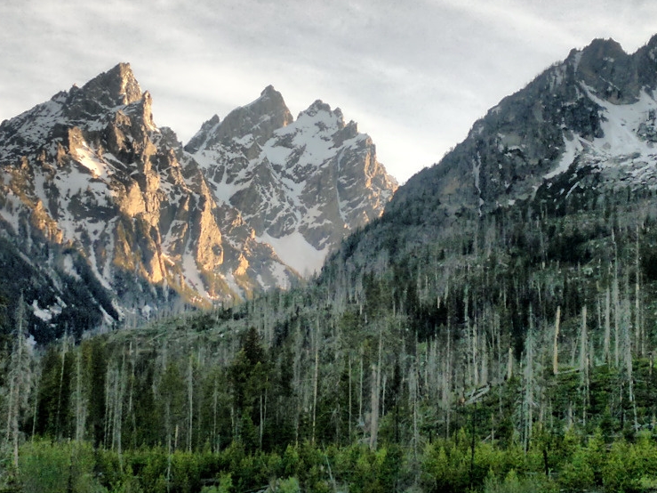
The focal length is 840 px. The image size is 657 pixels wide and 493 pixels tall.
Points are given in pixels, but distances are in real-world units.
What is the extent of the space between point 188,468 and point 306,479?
36.3 feet

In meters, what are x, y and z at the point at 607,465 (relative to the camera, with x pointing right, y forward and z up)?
(17.49, 54.63, -13.88)

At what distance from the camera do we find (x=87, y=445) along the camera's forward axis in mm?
71343

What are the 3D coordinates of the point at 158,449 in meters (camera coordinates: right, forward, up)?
(-15.40, 74.55, -18.21)

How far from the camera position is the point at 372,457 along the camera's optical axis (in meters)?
65.6

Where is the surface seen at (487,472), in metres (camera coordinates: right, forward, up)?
(10.48, 57.28, -15.17)

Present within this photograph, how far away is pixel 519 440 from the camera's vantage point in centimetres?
7510

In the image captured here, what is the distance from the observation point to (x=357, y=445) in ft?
240

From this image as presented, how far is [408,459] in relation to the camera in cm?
6397

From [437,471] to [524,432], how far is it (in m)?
22.9

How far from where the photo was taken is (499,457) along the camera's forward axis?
60698mm

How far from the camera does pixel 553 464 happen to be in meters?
60.6

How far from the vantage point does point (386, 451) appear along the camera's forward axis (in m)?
65.4

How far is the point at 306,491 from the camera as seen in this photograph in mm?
63745
